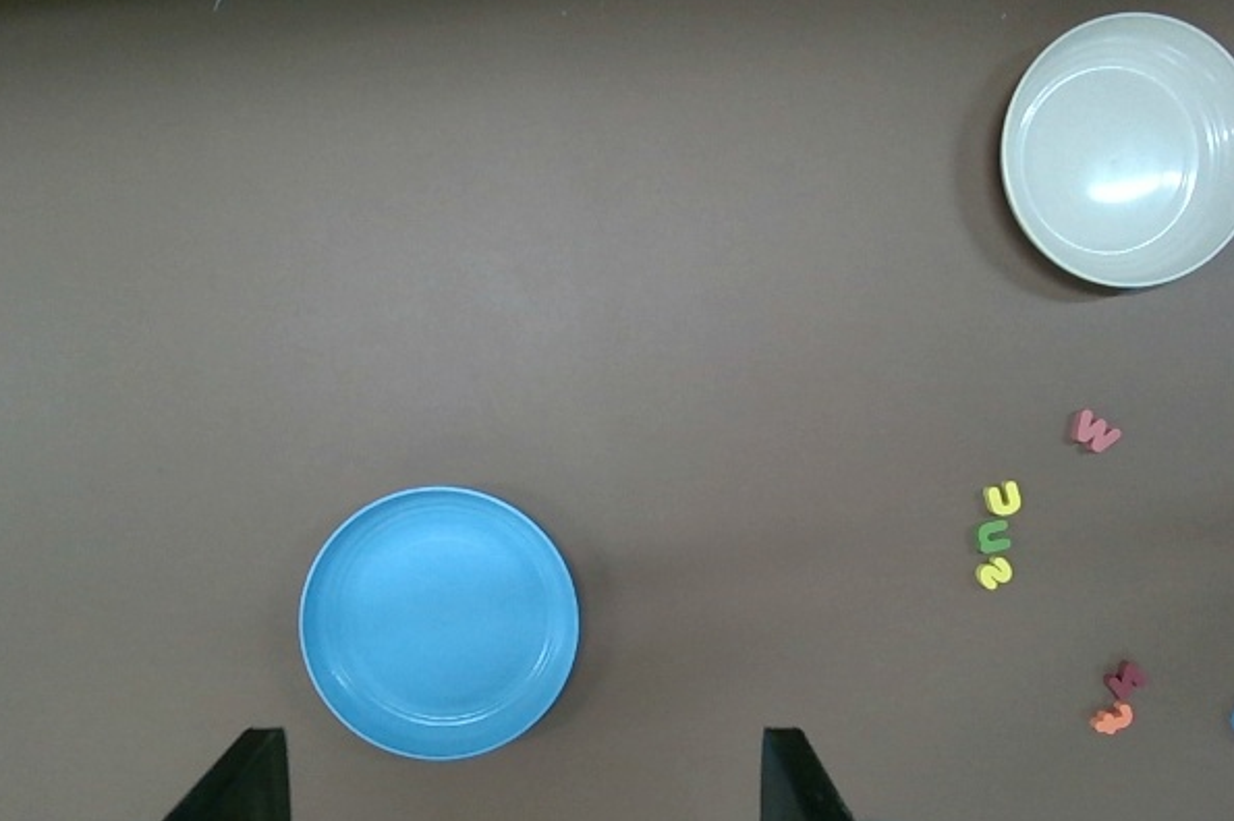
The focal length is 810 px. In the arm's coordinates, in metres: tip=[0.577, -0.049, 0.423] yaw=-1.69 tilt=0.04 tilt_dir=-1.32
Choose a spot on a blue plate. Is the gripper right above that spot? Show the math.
Blue plate: at (440, 598)
Spot straight below the gripper: (544, 481)
Offset right in the picture ≈ -0.079 m
Offset up in the picture ≈ -0.083 m
Picture right, in the arm's axes = (cos(yaw), sin(yaw)) = (cos(-1.69), sin(-1.69)) = (-0.119, -0.993)
Picture up, in the arm's axes = (-sin(yaw), cos(yaw)) = (0.993, -0.119)
Move = offset right * picture right + offset up * picture up = -0.079 * (-0.119, -0.993) + (-0.083) * (0.993, -0.119) = (-0.073, 0.088) m
New position = tip + move = (0.577, -0.049) + (-0.073, 0.088) = (0.504, 0.039) m
Length of the move = sqrt((-0.073)^2 + 0.088^2) = 0.114 m
Lined up (within 0.02 m)? 0.114 >= 0.02, so no
